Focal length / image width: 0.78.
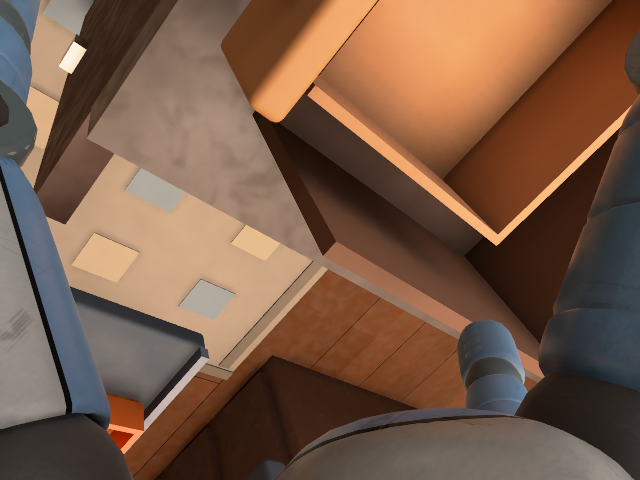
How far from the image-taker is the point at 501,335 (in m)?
0.18

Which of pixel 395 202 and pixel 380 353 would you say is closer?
pixel 395 202

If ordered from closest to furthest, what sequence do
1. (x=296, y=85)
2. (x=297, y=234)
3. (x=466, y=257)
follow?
(x=296, y=85), (x=297, y=234), (x=466, y=257)

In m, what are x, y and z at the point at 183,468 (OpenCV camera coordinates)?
(-0.507, 0.850, 1.876)

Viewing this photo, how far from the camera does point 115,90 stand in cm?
28.8

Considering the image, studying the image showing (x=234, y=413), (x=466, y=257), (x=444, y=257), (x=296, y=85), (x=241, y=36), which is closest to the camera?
(x=296, y=85)

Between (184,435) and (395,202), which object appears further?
(184,435)

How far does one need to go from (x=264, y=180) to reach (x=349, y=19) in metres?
0.17

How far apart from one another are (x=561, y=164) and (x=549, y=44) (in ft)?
0.26

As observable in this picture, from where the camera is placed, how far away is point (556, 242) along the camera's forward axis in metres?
0.37

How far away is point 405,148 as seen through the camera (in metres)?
0.30

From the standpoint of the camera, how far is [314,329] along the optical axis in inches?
71.73

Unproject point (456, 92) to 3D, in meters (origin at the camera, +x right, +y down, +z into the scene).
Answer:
(0.079, -0.085, 0.292)

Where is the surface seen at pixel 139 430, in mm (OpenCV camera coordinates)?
(-135, 142, 376)

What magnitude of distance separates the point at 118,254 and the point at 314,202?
1281 millimetres

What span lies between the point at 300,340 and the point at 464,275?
5.035 feet

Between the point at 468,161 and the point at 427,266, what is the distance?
0.08 metres

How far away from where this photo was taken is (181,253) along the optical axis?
144.2cm

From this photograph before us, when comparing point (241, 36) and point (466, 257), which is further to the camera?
point (466, 257)

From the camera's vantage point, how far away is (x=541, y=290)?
361 mm

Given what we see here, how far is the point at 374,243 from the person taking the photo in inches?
9.32

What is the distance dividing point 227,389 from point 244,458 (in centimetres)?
28.9

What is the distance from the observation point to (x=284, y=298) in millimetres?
1652
